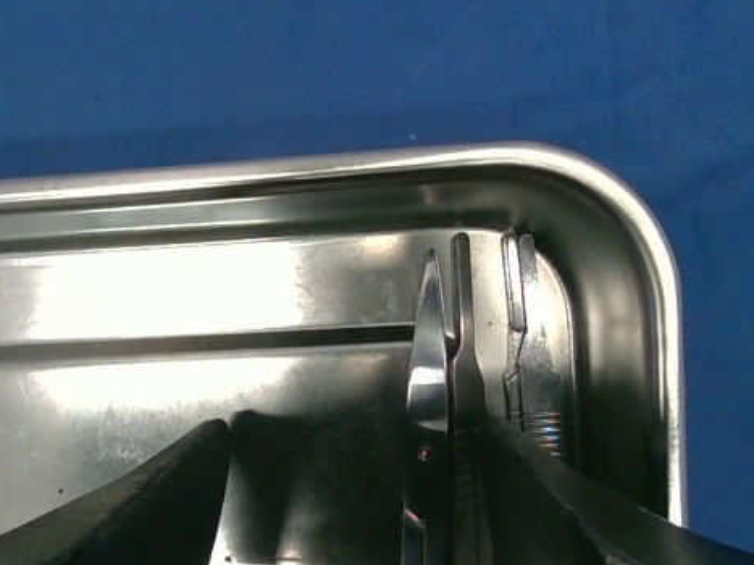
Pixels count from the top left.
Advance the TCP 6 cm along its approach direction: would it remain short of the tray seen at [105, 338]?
No.
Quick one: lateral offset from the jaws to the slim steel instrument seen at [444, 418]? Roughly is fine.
2 cm to the right.
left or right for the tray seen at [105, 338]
Left.
